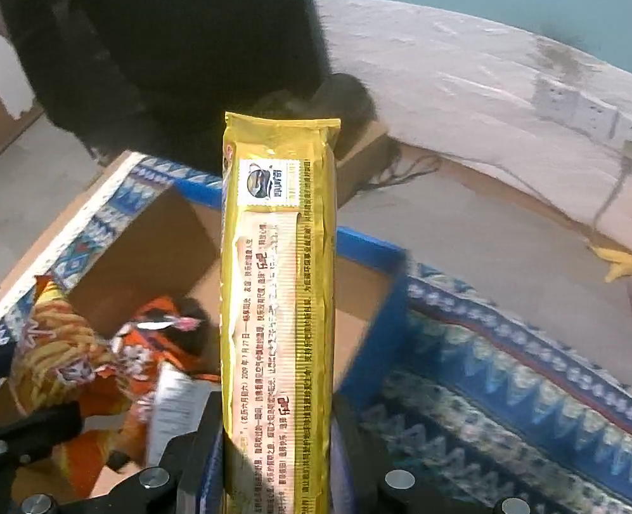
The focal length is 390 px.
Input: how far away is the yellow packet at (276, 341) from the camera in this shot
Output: Looking through the camera, the yellow packet at (276, 341) is about 95 millimetres away.
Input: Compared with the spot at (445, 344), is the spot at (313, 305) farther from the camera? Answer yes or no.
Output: No
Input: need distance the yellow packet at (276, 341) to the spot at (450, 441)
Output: The 3D distance between the yellow packet at (276, 341) and the spot at (450, 441) comes to 212 millimetres.
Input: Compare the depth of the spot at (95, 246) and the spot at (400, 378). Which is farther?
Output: Between the spot at (400, 378) and the spot at (95, 246), the one that lies farther from the camera is the spot at (95, 246).
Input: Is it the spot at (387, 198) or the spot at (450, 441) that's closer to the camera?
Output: Checking the spot at (387, 198) against the spot at (450, 441), the one with less depth is the spot at (450, 441).
